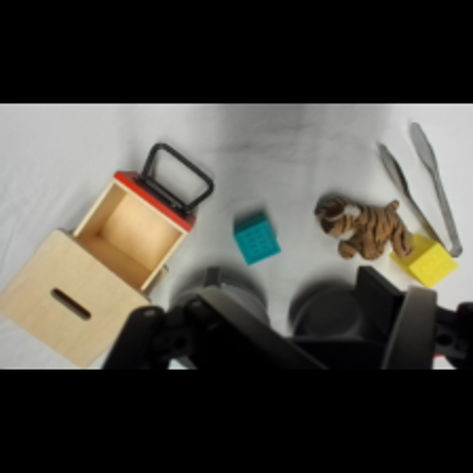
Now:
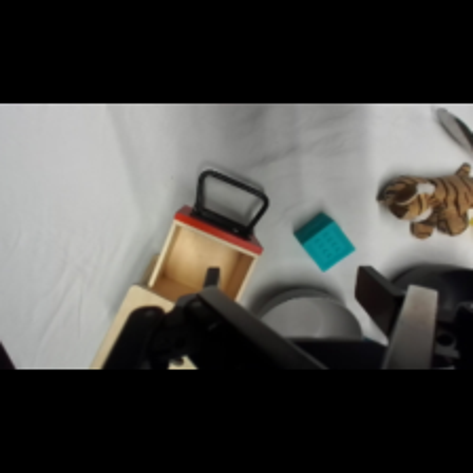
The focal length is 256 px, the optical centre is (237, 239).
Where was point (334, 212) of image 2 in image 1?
[274, 215]
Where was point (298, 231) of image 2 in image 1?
[237, 224]
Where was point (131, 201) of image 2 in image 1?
[83, 154]
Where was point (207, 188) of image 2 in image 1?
[160, 162]
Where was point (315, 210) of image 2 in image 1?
[257, 208]
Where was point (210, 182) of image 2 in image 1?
[163, 156]
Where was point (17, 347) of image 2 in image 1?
out of view
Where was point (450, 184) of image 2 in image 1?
[374, 213]
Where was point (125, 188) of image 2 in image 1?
[80, 140]
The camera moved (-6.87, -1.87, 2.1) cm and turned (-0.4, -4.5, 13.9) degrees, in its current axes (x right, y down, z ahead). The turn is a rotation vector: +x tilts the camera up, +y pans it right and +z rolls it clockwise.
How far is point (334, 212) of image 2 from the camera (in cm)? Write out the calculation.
In image 1: (274, 215)
Lens distortion: small
With the camera's turn undone = (274, 215) rotated by (0.4, 4.5, -13.9) degrees = (287, 202)
Disparity in x = 287 − 334 = -47 px
Pixels from centre = 287 − 237 = 50 px
Depth = (focal length × move right − pixels from centre × move ahead) / disparity = (256 × (-6.87) − 50 × 2.1) / (-47) = (-1758.72 − 105) / (-47) = -1863.72 / (-47) = 39.7 cm
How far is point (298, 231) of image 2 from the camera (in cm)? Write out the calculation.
In image 1: (237, 224)
Lens distortion: small
With the camera's turn undone = (237, 224) rotated by (0.4, 4.5, -13.9) degrees = (253, 220)
Disparity in x = 253 − 298 = -45 px
Pixels from centre = 253 − 237 = 16 px
Depth = (focal length × move right − pixels from centre × move ahead) / disparity = (256 × (-6.87) − 16 × 2.1) / (-45) = (-1758.72 − 33.6) / (-45) = -1792.32 / (-45) = 39.8 cm
